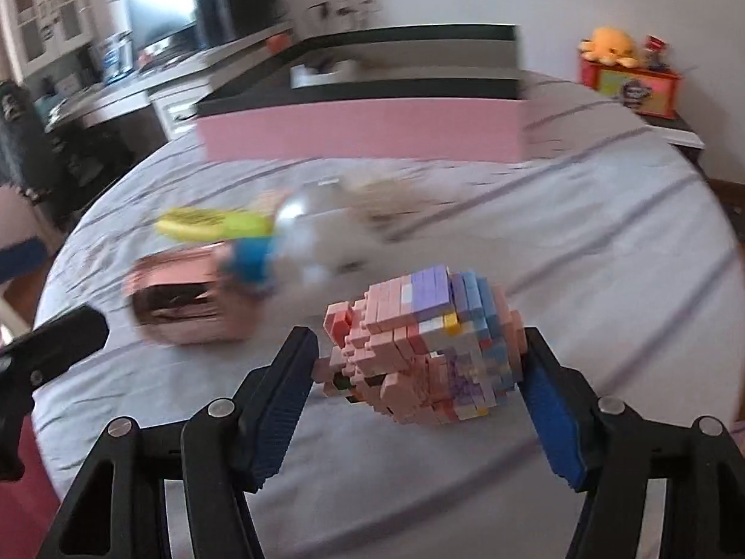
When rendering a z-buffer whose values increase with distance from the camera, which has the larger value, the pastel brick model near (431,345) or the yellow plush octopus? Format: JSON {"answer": "the yellow plush octopus"}
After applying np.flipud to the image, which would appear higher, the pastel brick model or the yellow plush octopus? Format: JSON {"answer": "the pastel brick model"}
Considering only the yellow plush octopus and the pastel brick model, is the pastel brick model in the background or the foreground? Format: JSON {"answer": "the foreground"}
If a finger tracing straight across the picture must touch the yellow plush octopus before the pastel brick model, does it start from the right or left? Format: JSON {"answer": "right"}
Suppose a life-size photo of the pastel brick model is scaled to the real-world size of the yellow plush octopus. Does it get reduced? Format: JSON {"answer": "no"}
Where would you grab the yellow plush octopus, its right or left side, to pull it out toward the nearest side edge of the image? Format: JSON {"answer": "right"}
